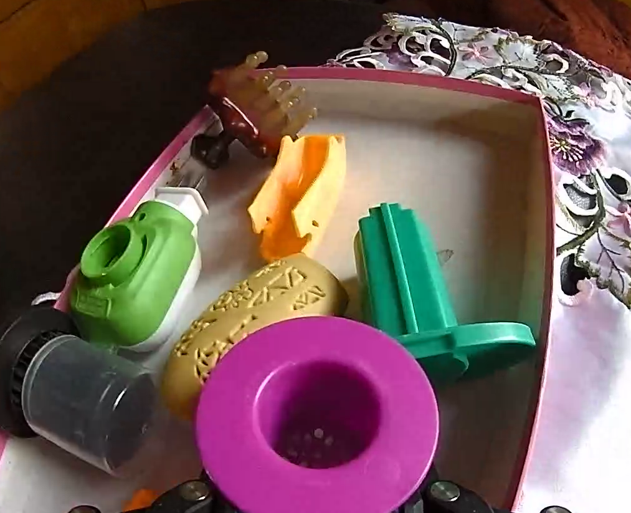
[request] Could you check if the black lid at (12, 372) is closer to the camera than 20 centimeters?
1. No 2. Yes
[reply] 2
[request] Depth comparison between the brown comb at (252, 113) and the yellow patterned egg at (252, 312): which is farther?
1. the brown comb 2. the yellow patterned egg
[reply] 1
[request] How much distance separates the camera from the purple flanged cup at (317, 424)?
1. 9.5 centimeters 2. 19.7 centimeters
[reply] 1
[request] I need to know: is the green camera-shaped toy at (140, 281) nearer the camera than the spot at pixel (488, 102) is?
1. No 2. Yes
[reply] 2
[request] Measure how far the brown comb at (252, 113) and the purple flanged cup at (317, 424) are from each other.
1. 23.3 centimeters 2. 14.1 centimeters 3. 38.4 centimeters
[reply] 2
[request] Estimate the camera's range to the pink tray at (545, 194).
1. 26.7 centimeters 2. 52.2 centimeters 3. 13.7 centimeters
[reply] 3
